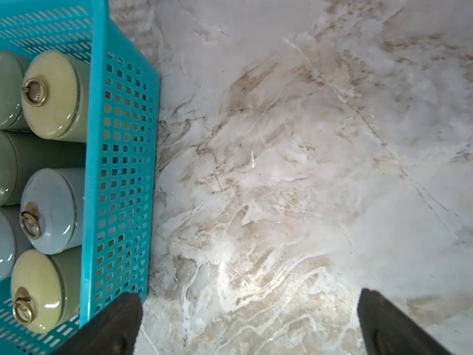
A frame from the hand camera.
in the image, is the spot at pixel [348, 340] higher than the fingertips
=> No.
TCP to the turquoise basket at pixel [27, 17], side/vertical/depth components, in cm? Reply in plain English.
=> Getting the fingertips onto the turquoise basket requires moving 21.3 cm to the left, 11.1 cm up and 19.0 cm forward.
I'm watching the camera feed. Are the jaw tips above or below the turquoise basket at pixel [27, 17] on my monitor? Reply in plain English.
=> In the picture, the jaw tips are below the turquoise basket at pixel [27, 17].
